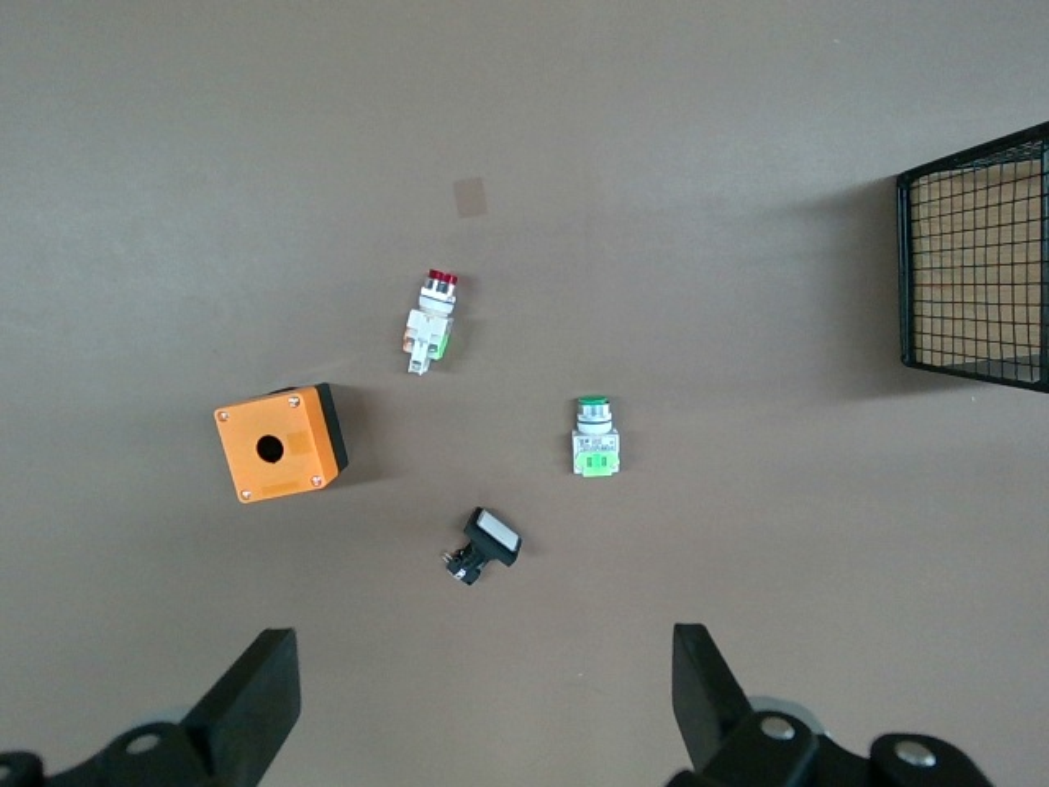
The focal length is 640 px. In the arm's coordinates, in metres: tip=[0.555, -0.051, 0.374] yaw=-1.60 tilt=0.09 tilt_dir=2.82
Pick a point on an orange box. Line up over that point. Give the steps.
Orange box: pixel (282, 438)
Spot straight below the gripper: (529, 394)
Error right in the picture ≈ -0.188 m
Error up in the picture ≈ -0.019 m
Picture right, in the arm's axes = (cos(yaw), sin(yaw)) = (cos(-1.60), sin(-1.60)) = (-0.029, -1.000)
Picture up, in the arm's axes = (-sin(yaw), cos(yaw)) = (1.000, -0.029)
Move = error right * picture right + error up * picture up = -0.188 * (-0.029, -1.000) + (-0.019) * (1.000, -0.029) = (-0.014, 0.189) m
New position = tip + move = (0.555, -0.051) + (-0.014, 0.189) = (0.541, 0.138) m
Length of the move = sqrt((-0.014)^2 + 0.189^2) = 0.190 m
Lined up to begin with (within 0.02 m)? 0.190 >= 0.02, so no
